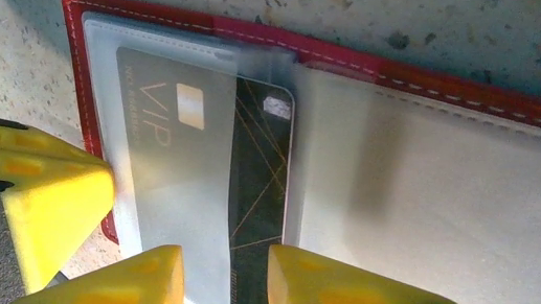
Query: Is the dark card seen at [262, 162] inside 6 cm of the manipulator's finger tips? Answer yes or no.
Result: yes
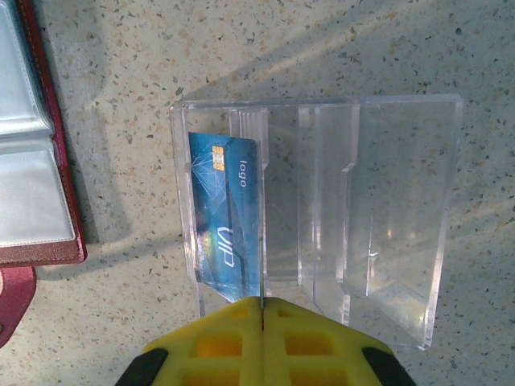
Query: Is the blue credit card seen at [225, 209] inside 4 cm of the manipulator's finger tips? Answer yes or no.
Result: no
